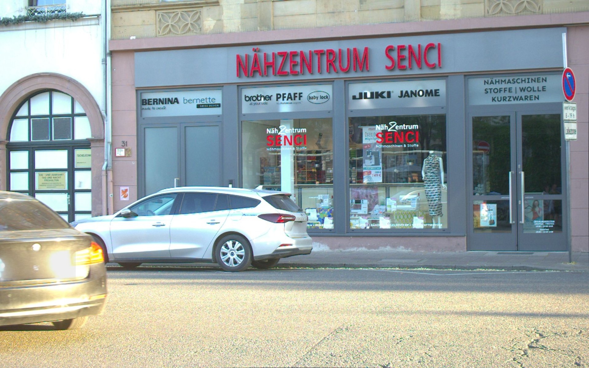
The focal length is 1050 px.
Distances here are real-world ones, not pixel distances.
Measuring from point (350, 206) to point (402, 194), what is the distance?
153 centimetres

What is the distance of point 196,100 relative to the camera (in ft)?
75.9

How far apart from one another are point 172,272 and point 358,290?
5142 mm

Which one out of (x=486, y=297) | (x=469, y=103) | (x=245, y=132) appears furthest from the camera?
(x=245, y=132)

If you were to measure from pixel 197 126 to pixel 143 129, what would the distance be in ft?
4.24

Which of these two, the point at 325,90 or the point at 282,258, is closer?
the point at 282,258

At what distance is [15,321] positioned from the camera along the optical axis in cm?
877

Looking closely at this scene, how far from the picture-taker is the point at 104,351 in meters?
9.19

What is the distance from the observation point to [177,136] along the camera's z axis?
23128mm

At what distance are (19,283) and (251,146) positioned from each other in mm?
14414

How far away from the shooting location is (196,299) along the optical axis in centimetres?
1294

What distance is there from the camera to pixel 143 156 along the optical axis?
2331 cm

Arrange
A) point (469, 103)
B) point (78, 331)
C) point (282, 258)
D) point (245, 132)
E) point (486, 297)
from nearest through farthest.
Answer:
1. point (78, 331)
2. point (486, 297)
3. point (282, 258)
4. point (469, 103)
5. point (245, 132)

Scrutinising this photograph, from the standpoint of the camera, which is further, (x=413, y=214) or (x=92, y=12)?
(x=92, y=12)

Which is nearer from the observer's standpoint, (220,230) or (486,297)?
(486,297)

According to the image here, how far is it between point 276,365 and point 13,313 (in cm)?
227

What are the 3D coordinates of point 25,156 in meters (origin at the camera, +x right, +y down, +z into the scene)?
(-6.23, -0.54, 24.52)

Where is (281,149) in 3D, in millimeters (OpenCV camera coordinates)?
(-275, -742, 25506)

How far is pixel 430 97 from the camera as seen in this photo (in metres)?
21.4

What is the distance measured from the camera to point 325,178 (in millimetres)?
25227

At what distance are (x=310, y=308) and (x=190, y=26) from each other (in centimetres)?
1251

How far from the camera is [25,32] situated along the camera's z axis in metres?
24.3

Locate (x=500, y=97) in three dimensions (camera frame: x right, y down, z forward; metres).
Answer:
(4.13, -1.64, 20.87)
